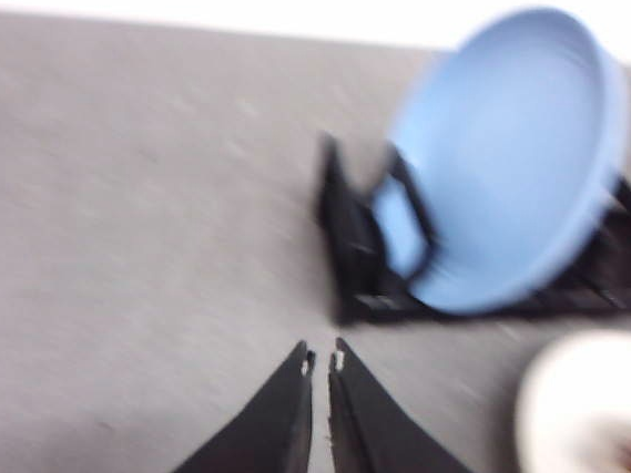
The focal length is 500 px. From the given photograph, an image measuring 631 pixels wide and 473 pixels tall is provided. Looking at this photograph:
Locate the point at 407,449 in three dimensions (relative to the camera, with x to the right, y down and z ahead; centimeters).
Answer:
(1.4, 3.3, 7.9)

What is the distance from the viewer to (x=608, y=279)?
0.386 meters

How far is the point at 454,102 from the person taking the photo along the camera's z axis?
0.393 meters

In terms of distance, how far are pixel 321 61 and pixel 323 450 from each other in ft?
1.636

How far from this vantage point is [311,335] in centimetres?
34.3

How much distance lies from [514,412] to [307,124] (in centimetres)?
34.4

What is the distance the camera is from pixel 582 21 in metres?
0.282

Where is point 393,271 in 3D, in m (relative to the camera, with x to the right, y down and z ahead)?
(0.056, 0.025, 0.360)

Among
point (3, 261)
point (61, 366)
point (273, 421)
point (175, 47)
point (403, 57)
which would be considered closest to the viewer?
point (273, 421)

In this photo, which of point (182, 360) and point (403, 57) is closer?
point (182, 360)

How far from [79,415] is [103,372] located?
28 millimetres

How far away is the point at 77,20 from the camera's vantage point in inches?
24.84

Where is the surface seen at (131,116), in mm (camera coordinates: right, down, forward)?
(-181, -118, 499)

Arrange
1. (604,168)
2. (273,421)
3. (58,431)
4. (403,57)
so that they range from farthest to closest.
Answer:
1. (403,57)
2. (58,431)
3. (604,168)
4. (273,421)

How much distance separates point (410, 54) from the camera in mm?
697

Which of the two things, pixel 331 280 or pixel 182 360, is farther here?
pixel 331 280

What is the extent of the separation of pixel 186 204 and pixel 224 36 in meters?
0.334

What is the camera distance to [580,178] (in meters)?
0.274

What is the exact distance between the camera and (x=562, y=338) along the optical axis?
373 mm

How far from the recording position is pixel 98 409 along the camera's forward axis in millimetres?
287

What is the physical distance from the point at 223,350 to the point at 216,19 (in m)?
0.500

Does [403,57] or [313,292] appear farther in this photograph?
[403,57]

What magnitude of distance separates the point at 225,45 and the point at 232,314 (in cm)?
41.7
